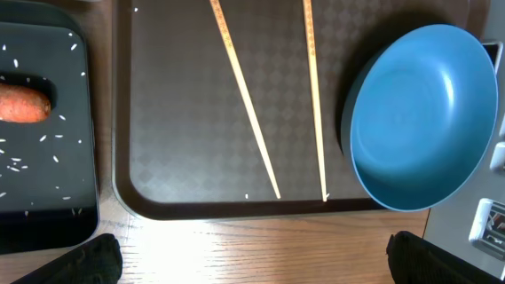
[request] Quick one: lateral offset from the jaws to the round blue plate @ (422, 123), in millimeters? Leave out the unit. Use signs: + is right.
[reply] 215
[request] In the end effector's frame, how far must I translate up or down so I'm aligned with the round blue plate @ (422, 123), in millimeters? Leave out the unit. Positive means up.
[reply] -62
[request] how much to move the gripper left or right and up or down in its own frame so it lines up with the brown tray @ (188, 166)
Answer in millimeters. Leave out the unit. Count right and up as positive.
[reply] -63, -73
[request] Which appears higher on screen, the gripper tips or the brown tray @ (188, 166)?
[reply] the brown tray @ (188, 166)
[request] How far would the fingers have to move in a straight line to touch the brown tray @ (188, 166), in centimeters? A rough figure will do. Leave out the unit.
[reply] 20
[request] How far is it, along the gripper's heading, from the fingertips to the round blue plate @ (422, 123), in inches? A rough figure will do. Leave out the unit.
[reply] 11
